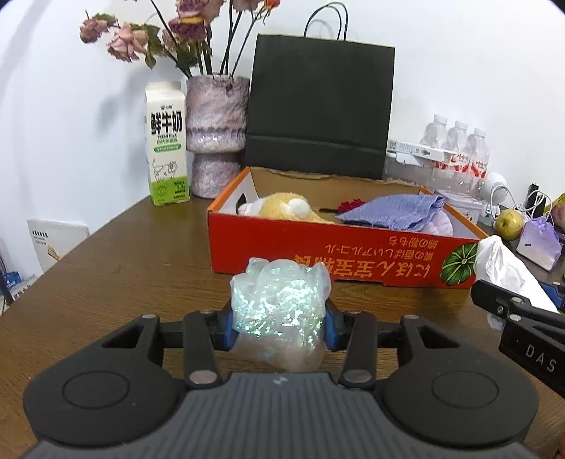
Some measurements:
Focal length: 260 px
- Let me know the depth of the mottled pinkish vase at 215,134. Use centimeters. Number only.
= 44.1
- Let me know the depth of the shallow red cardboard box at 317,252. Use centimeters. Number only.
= 25.8
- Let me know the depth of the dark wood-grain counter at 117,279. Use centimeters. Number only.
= 25.4
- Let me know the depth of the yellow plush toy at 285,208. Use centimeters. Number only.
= 25.8
